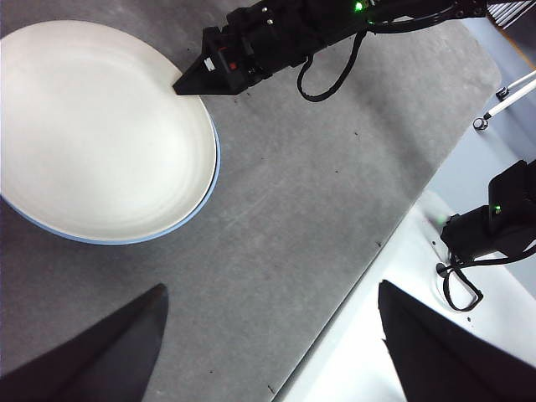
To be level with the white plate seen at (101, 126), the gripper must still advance 23.4 cm.
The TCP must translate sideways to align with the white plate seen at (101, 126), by 15.3 cm to the left.
